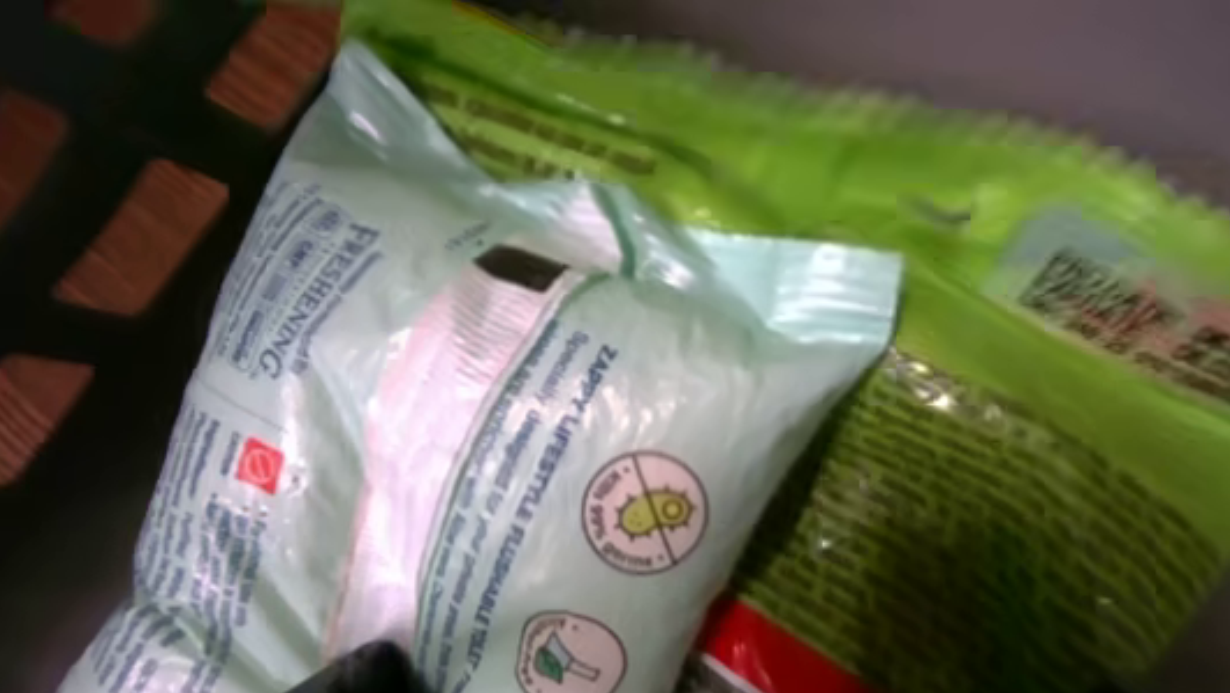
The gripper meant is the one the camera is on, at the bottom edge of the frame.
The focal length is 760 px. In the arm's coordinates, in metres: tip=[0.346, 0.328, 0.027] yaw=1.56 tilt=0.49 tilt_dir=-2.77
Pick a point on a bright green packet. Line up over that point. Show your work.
Bright green packet: pixel (1106, 485)
Spot straight below the gripper: (705, 683)
Error right in the picture ≈ 0.049 m
Error up in the picture ≈ 0.026 m
Picture right, in the arm's axes = (cos(yaw), sin(yaw)) = (cos(1.56), sin(1.56)) = (0.011, 1.000)
Picture up, in the arm's axes = (-sin(yaw), cos(yaw)) = (-1.000, 0.011)
Move = error right · picture right + error up · picture up = 0.049 · (0.011, 1.000) + 0.026 · (-1.000, 0.011) = (-0.025, 0.049) m
Goal = tip + move = (0.346, 0.328) + (-0.025, 0.049) = (0.321, 0.377) m
Distance to move = √((-0.025)² + 0.049²) = 0.055 m
Already lined up (within 0.02 m)? 0.055 ≥ 0.02, so no
